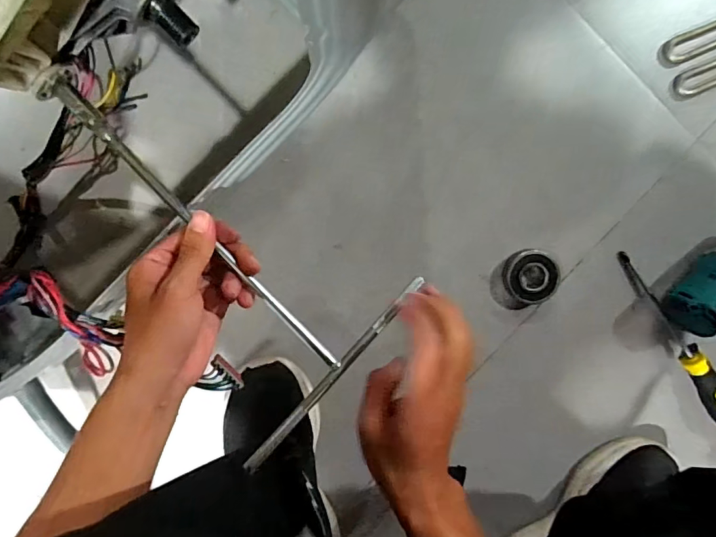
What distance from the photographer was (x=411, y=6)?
44.8 cm

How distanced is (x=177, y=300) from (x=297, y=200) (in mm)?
235

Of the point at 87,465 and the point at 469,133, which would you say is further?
the point at 469,133

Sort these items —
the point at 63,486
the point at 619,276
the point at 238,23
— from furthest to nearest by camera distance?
the point at 619,276
the point at 238,23
the point at 63,486

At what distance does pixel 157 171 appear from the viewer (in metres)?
0.47

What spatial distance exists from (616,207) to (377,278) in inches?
11.06

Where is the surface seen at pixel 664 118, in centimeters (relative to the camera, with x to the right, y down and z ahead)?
(33.6, -16.5, 48.2)

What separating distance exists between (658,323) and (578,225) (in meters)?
0.15

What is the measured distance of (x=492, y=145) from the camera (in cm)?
48.6

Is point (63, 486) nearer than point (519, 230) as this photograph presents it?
Yes

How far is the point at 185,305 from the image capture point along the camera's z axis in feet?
0.98

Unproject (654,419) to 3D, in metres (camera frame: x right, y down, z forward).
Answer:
(0.357, 0.180, 0.544)

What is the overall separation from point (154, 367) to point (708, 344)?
0.63 metres

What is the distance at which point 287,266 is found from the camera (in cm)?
51.5

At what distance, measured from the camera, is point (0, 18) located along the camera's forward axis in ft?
0.68

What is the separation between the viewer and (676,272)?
50.2cm

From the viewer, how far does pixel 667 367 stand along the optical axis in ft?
1.73

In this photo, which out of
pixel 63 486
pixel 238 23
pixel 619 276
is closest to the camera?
pixel 63 486

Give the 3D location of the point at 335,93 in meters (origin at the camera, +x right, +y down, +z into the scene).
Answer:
(-0.023, -0.187, 0.471)

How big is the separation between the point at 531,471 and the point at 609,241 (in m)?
0.29

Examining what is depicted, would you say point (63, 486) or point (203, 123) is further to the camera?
point (203, 123)

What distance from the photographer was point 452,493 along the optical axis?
0.32 m

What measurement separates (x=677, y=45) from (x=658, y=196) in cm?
16.1
